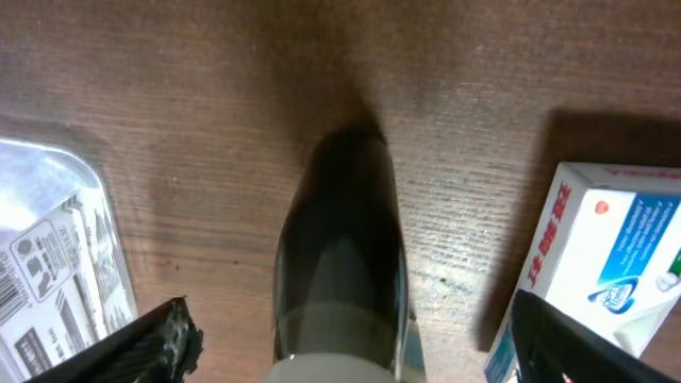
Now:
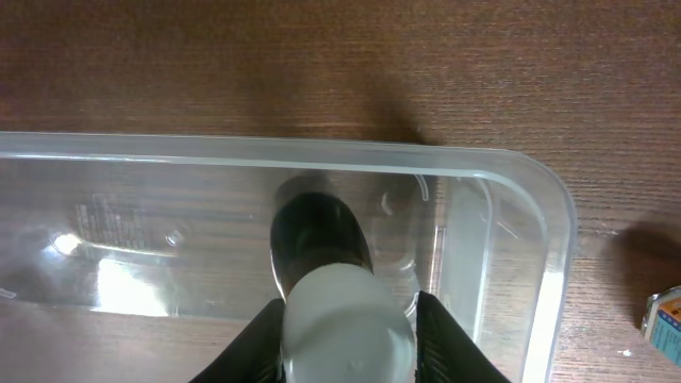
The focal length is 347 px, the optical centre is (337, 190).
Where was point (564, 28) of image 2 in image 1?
[213, 20]
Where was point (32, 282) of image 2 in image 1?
out of view
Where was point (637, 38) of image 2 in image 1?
[303, 46]
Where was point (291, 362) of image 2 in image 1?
moved
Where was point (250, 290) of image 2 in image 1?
out of view
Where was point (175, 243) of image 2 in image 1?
out of view
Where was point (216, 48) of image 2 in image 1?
out of view
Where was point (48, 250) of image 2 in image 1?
out of view
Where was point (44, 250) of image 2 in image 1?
out of view
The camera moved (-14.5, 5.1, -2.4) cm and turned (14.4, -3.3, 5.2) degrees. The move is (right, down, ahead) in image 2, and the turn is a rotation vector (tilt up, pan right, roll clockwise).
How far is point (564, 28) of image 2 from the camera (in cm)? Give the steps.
In image 1: (213, 20)
Lens distortion: small
Corrected for the turn = (213, 20) rotated by (-14.4, 3.3, -5.2) degrees = (234, 130)
Parallax in x = 234 - 564 = -330 px
Pixels from centre = 234 - 337 = -103 px
Depth = (focal length * move right - pixels from centre * move ahead) / parallax = (347 * (-14.5) - (-103) * (-2.4)) / (-330) = (-5031.5 - 247.2) / (-330) = -5278.7 / (-330) = 16.0 cm
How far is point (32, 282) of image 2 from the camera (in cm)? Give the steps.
In image 1: out of view, so can't triangulate
Depth: about 22.3 cm
